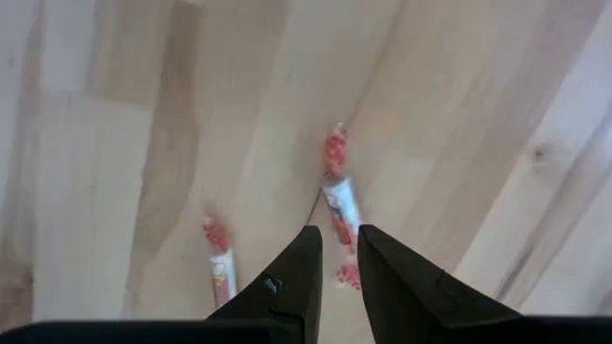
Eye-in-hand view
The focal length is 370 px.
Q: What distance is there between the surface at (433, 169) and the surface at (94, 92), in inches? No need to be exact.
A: approx. 6 inches
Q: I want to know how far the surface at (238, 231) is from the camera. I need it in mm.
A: approx. 189 millimeters
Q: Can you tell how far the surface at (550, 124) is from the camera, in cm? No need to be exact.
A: approx. 18 centimeters
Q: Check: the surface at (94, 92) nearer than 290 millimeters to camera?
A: yep
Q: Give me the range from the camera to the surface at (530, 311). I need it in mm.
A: approx. 235 millimeters
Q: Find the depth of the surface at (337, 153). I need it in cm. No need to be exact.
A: approx. 18 centimeters
